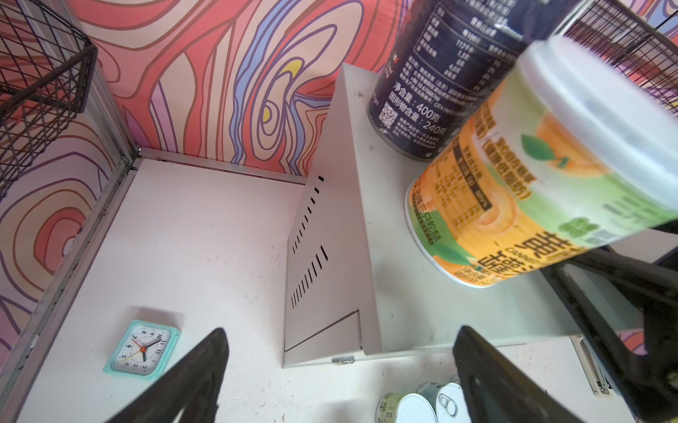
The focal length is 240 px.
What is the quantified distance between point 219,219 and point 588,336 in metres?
0.503

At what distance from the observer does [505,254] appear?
0.327ft

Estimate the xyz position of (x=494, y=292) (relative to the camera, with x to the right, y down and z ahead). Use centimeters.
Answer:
(8.7, 4.5, 13.5)

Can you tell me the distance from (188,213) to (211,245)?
7.7 centimetres

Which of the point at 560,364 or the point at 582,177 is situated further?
the point at 560,364

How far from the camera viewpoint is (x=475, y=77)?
12.3 centimetres

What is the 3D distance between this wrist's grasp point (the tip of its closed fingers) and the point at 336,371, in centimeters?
37.0

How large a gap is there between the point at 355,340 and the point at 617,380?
12.5cm

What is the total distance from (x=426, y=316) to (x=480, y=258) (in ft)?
0.117

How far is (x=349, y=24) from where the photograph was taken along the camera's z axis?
360 mm

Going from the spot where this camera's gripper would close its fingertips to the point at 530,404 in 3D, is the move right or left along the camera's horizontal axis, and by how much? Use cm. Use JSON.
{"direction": "right", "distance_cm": 4.9}

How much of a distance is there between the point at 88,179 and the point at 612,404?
1.184 m

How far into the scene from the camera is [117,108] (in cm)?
43.0

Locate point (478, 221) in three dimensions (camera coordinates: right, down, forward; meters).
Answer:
(0.057, 0.005, 0.099)

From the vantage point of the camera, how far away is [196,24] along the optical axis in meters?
0.346

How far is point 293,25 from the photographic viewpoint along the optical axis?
14.03 inches

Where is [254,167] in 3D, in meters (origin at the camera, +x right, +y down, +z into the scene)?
(-0.210, -0.090, 0.570)

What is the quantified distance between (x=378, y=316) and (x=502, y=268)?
6.0 centimetres

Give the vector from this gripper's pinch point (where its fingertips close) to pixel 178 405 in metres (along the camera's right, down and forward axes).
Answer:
(-0.046, 0.002, -0.027)

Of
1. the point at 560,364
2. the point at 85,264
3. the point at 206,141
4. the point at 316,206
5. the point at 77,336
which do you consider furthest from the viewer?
the point at 560,364

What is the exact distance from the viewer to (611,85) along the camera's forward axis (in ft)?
0.253

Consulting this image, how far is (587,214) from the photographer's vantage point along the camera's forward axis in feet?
0.246

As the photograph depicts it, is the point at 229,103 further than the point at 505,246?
Yes

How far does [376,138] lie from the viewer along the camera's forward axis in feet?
0.559

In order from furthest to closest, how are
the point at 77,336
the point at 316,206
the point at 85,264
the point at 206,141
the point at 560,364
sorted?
1. the point at 560,364
2. the point at 206,141
3. the point at 85,264
4. the point at 77,336
5. the point at 316,206

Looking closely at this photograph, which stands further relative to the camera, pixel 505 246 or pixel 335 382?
pixel 335 382

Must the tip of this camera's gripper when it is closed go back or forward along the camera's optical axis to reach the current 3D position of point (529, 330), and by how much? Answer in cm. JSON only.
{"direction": "forward", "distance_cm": 3.6}
